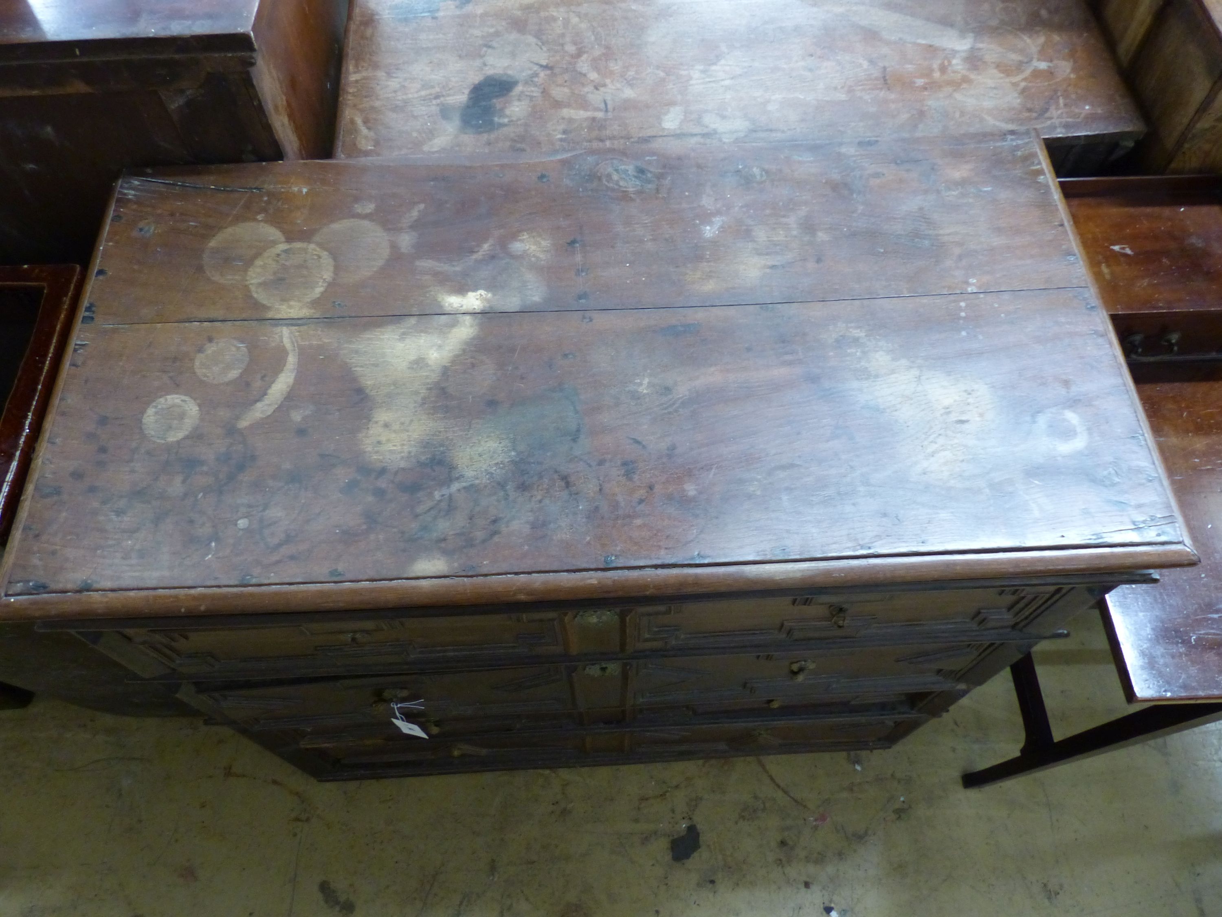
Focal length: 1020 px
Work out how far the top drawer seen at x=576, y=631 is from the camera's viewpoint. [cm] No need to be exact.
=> around 94cm
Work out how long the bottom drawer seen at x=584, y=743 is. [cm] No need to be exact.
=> around 86cm
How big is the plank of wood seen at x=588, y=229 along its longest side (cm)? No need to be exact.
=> around 90cm
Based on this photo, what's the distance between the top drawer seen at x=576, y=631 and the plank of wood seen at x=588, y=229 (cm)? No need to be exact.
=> around 38cm
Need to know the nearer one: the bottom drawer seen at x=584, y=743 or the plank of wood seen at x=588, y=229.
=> the plank of wood
